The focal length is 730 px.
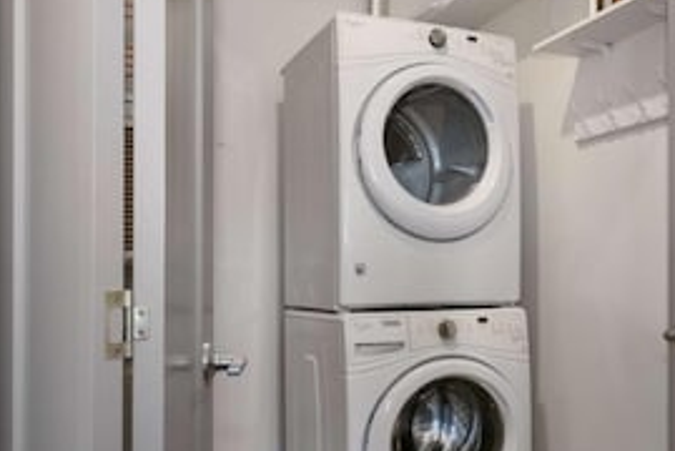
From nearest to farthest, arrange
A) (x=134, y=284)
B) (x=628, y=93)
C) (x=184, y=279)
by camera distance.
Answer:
(x=134, y=284) → (x=184, y=279) → (x=628, y=93)

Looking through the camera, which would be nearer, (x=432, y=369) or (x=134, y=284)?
(x=134, y=284)

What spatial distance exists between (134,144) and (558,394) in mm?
1917

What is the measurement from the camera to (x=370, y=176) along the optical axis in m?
2.18

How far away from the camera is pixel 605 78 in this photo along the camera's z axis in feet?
7.27

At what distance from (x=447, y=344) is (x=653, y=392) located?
63 centimetres

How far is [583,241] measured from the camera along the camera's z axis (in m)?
2.32

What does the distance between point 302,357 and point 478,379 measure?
25.7 inches

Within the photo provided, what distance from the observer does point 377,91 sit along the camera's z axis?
224 cm

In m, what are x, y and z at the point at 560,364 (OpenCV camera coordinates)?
(0.78, 0.48, 2.40)

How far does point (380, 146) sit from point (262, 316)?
105cm

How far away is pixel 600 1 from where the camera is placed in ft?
6.95

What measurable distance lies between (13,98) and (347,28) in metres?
1.45

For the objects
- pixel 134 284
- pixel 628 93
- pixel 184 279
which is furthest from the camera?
pixel 628 93

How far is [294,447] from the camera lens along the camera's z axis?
261 centimetres

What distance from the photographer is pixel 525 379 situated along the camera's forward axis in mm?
2229

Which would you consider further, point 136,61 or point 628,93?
point 628,93

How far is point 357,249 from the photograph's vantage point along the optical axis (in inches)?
86.6

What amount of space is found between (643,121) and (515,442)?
3.48 feet

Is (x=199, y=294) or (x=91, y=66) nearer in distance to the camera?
(x=91, y=66)

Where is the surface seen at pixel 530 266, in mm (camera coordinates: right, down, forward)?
(728, 155, 2638)

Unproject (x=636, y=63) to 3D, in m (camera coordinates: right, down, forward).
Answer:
(0.88, -0.48, 2.07)

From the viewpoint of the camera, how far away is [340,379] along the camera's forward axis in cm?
215
